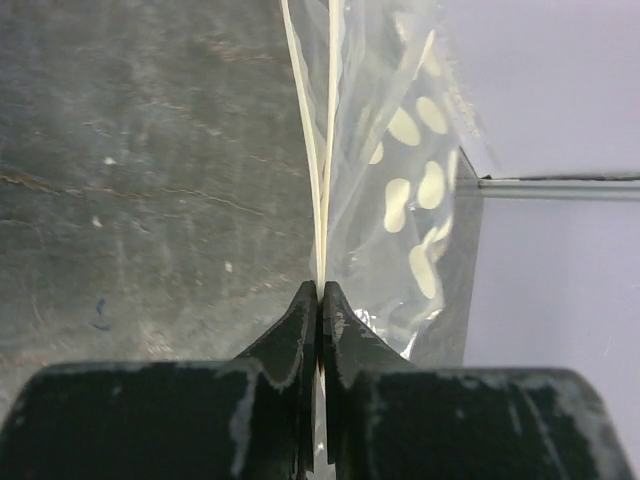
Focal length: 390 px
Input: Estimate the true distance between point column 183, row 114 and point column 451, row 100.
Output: ~16.0 inches
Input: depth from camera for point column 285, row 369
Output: ~2.9 inches
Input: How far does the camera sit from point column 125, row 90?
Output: ~6.0 inches
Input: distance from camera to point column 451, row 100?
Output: ~19.4 inches
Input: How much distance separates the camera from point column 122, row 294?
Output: ~6.2 inches
